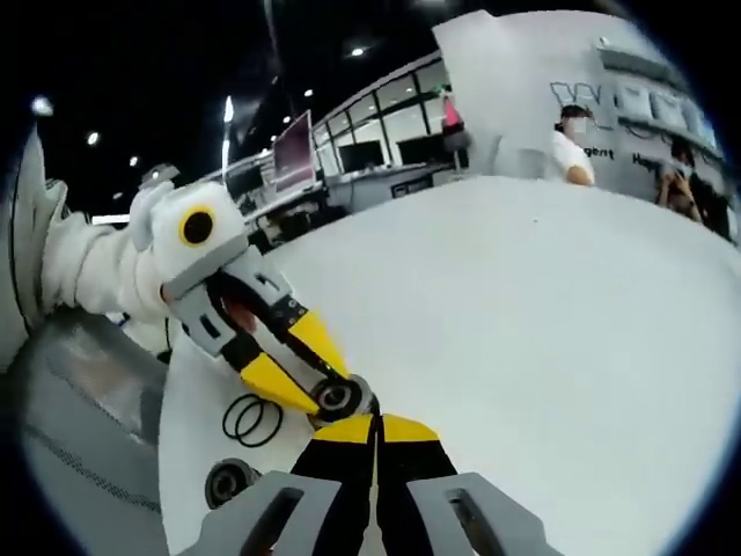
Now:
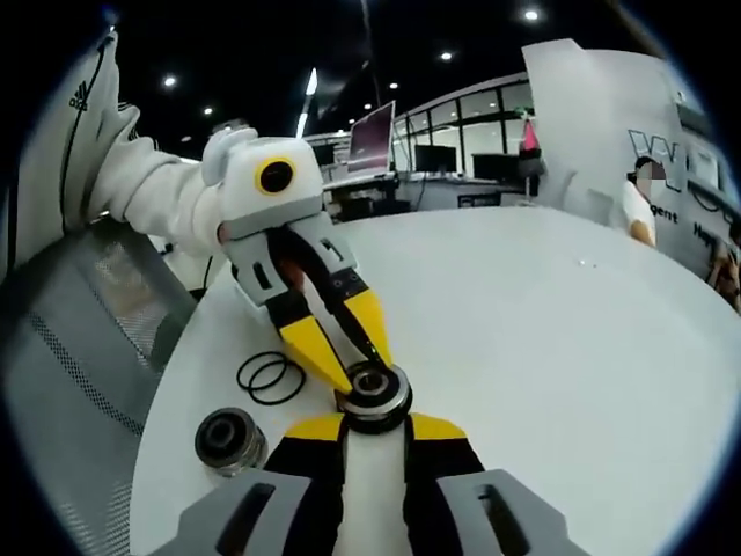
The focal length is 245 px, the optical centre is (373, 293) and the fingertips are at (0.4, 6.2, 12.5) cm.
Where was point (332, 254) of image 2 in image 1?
[268, 286]
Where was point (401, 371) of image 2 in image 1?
[360, 378]
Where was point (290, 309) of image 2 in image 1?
[243, 352]
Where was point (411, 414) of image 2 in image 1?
[382, 416]
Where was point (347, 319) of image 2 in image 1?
[297, 345]
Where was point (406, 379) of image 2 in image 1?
[367, 384]
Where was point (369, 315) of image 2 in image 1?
[316, 336]
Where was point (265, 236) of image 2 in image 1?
[204, 287]
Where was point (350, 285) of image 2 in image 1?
[290, 312]
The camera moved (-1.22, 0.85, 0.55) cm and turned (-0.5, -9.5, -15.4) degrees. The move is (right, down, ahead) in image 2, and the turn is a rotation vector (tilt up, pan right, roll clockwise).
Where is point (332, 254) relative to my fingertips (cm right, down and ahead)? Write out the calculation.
Same point in image 1: (268, 286)
Lens distortion: too large to triangulate
Depth ≈ 16.3 cm
Right of the camera = (x − centre x) × depth / focal length = (332 − 373) × 16.3 / 245 = -2.7 cm
Down from the camera = (y − centre y) × depth / focal length = (254 − 293) × 16.3 / 245 = -2.6 cm
From the fingertips = (right, down, depth) − fingertips = (-2.7, -2.6, 16.3) − (0.4, 6.2, 12.5) = (-3.1, -8.8, 3.8) cm
Between the fingers? no
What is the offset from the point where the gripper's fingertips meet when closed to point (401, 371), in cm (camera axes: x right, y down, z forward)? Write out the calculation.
Same point in image 1: (360, 378)
Lens distortion: too large to triangulate
Depth ≈ 13.7 cm
Right of the camera = (x − centre x) × depth / focal length = (401 − 373) × 13.7 / 245 = 1.6 cm
Down from the camera = (y − centre y) × depth / focal length = (371 − 293) × 13.7 / 245 = 4.4 cm
From the fingertips = (right, down, depth) − fingertips = (1.6, 4.4, 13.7) − (0.4, 6.2, 12.5) = (1.2, -1.8, 1.2) cm
Between the fingers? maybe
